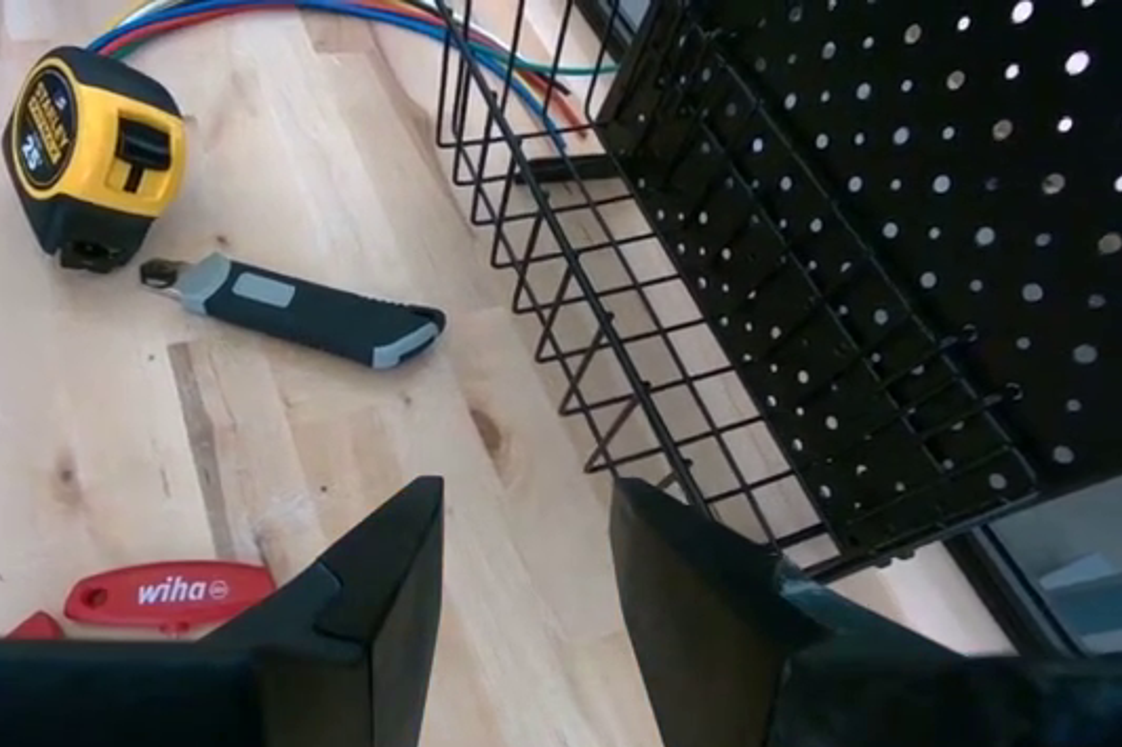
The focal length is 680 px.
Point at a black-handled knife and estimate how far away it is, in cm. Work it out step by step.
Pixel: (375, 333)
Edges: (139, 270), (431, 345)
Apparent size = sqrt((431 - 139)^2 + (345 - 270)^2) = 301 px
Real size: about 15.1 cm
Depth = focal length * real size / apparent size = 680 * 15.1 / 301 = 34.1 cm
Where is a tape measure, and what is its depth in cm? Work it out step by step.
Pixel: (95, 146)
Edges: (44, 251), (134, 71)
Apparent size = sqrt((134 - 44)^2 + (251 - 71)^2) = 201 px
Real size: about 9.2 cm
Depth = focal length * real size / apparent size = 680 * 9.2 / 201 = 31.1 cm
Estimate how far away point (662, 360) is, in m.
0.386
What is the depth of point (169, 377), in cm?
31.9
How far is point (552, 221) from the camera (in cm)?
31.3
